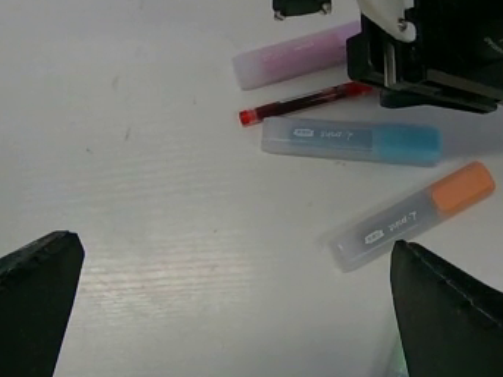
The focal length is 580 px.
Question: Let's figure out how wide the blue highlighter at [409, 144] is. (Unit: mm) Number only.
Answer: 24

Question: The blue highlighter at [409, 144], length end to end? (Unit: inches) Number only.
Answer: 4.5

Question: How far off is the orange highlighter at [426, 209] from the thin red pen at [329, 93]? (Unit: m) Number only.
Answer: 0.100

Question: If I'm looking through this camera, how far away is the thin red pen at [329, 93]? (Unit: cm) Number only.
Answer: 38.9

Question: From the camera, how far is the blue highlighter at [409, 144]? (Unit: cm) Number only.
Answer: 37.2

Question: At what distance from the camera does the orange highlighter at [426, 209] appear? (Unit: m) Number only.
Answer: 0.367

